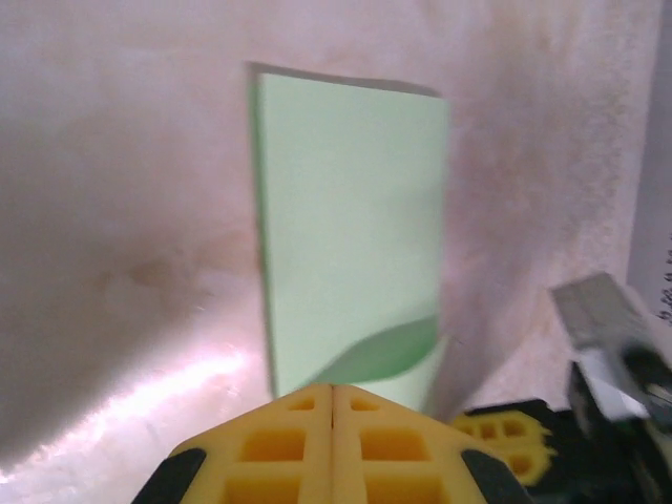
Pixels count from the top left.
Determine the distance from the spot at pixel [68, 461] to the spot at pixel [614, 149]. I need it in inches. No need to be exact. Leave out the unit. 20
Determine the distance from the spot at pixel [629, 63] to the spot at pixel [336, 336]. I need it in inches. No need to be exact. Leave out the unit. 18
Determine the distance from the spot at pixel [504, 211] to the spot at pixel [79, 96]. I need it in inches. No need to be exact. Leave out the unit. 9
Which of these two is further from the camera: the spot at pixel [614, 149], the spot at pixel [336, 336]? spot at pixel [614, 149]
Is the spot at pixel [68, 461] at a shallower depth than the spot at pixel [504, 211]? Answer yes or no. yes
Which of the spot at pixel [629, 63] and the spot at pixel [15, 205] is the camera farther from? spot at pixel [629, 63]
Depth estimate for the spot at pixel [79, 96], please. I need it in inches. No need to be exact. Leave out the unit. 3
